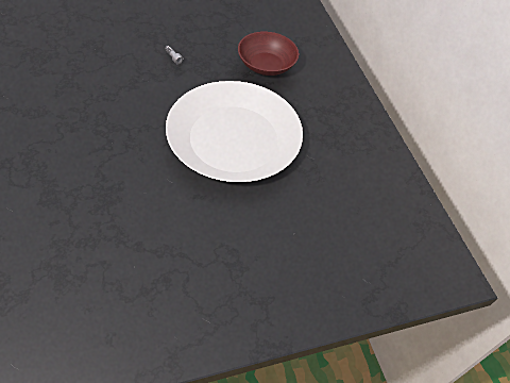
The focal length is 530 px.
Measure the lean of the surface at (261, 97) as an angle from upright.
About 55 degrees.
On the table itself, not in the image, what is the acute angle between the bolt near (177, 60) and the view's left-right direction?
About 52 degrees.
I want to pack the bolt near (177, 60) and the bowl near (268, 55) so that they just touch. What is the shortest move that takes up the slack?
About 110 mm.
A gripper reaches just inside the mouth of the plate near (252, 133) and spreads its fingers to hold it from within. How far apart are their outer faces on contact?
About 234 mm.
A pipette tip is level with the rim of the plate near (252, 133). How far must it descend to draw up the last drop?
About 26 mm.
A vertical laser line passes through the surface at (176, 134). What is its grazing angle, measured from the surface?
About 56 degrees.
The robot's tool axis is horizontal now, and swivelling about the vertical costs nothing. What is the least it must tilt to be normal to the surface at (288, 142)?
About 56 degrees.
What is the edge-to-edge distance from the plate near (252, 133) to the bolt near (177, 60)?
About 102 mm.
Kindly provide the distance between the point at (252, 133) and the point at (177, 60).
About 234 mm.
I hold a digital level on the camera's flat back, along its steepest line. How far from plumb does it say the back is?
About 53 degrees.
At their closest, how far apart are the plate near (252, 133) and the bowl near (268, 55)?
About 38 mm.
